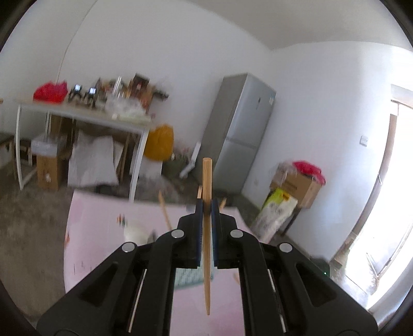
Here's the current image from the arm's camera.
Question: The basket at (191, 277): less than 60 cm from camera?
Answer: Yes

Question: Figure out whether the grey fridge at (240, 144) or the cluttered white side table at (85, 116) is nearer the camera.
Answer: cluttered white side table

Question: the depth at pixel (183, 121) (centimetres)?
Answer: 218.6

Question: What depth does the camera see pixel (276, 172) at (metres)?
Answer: 1.528

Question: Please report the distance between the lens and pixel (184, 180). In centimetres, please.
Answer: 218.8

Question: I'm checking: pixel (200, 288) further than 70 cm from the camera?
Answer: No

